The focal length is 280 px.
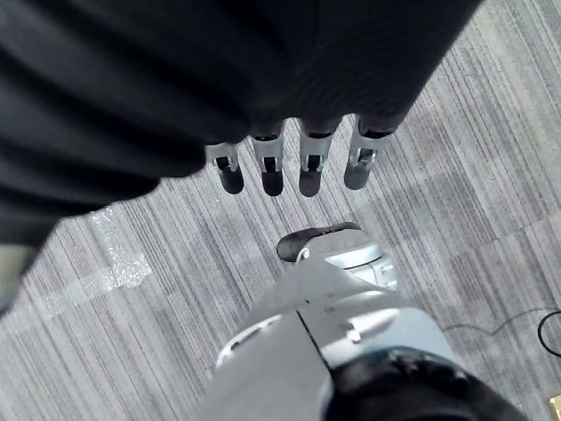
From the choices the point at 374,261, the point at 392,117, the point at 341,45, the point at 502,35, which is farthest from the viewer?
the point at 502,35

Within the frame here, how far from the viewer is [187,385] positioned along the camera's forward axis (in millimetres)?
646

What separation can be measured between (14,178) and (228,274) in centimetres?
57.3

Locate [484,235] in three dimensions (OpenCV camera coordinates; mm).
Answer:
(408, 52, 586)

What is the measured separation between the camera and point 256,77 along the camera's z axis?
6.4 centimetres

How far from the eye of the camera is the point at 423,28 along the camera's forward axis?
0.064 metres

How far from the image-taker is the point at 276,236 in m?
0.608

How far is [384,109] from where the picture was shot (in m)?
0.097

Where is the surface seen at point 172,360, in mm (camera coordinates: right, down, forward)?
(-258, 356, 646)

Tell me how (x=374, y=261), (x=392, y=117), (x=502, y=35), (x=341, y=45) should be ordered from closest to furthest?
(x=341, y=45) < (x=392, y=117) < (x=374, y=261) < (x=502, y=35)

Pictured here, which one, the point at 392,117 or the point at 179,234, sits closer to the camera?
the point at 392,117

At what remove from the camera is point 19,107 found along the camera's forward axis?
59 mm

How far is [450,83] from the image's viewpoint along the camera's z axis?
0.572 metres

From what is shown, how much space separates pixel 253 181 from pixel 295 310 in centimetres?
47.7

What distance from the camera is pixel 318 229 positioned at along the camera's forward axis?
0.596 metres

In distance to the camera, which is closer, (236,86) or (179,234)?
(236,86)

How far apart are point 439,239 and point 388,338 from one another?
55.7cm

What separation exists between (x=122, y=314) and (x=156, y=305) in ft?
0.297

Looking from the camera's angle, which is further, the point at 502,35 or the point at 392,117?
the point at 502,35

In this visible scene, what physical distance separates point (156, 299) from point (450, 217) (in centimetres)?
66.4

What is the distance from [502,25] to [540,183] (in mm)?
309

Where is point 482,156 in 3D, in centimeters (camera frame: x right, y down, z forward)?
(39.3, -10.4, 57.7)

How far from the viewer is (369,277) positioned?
10.88 inches
